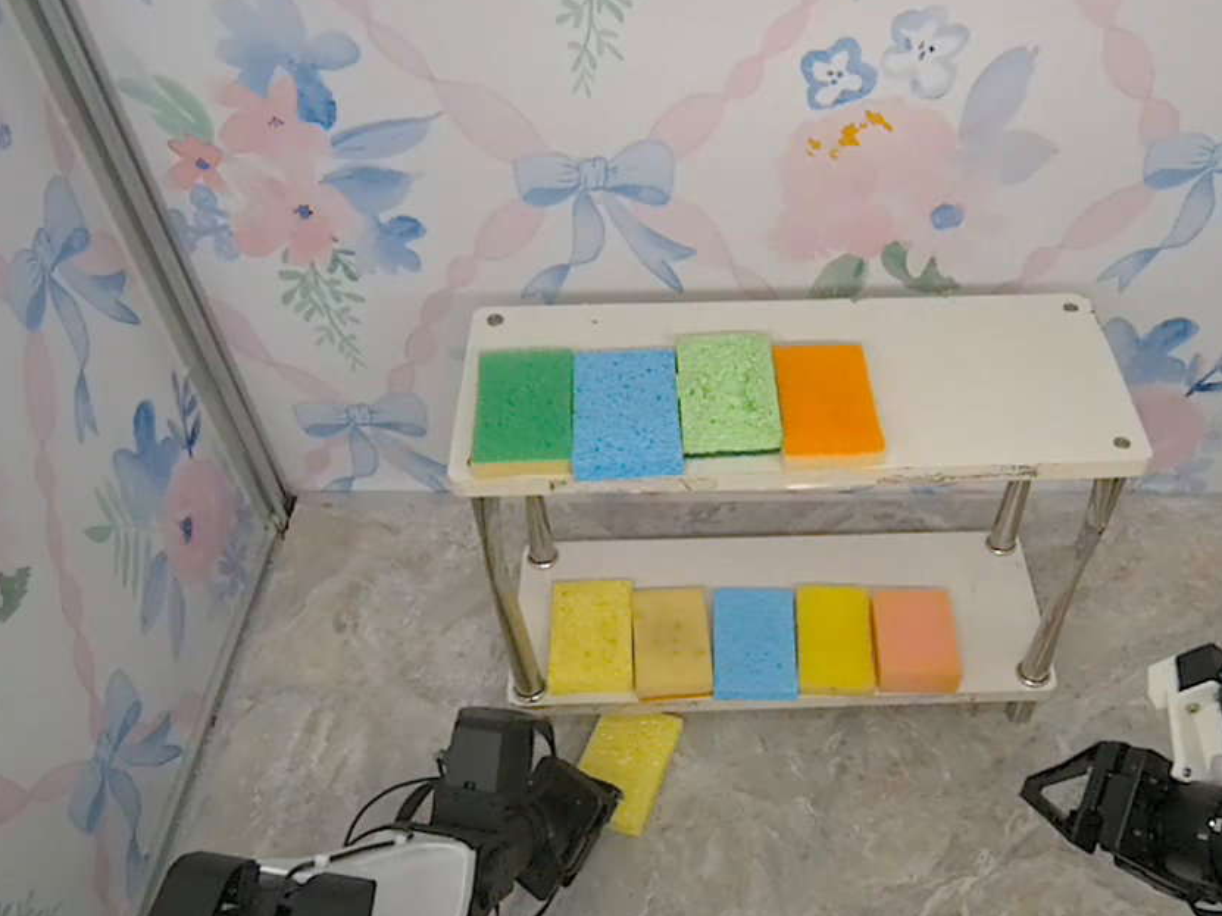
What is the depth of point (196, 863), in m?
0.507
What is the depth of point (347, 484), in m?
1.260
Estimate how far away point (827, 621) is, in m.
1.018
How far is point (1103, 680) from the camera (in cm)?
108.3
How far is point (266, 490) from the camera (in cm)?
122.4
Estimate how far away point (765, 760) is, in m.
1.023
